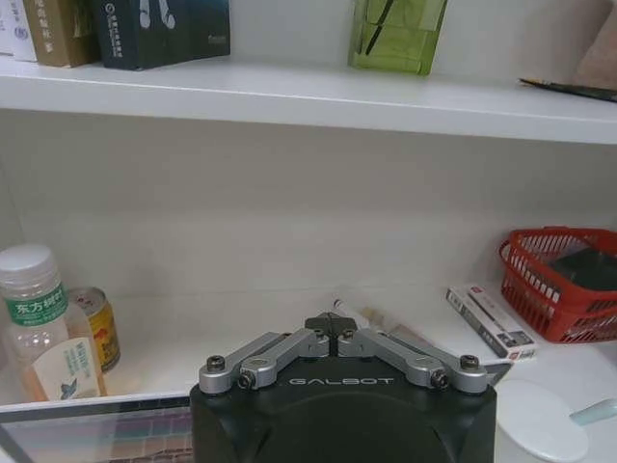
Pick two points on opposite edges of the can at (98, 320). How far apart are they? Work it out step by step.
True span ≈ 9.8 cm
Opposite edges: (83, 288), (117, 361)
Apparent span = √((117 − 83)² + (361 − 288)²) = 81 px
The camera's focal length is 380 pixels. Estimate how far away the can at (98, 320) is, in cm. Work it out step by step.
Depth = focal length × true span / apparent span = 380 × 9.8 / 81 = 46.0 cm
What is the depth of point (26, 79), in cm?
20.4
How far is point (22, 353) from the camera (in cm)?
30.7
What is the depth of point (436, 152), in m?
0.54
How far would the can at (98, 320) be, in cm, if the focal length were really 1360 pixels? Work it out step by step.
Depth = focal length × true span / apparent span = 1360 × 9.8 / 81 = 164.5 cm
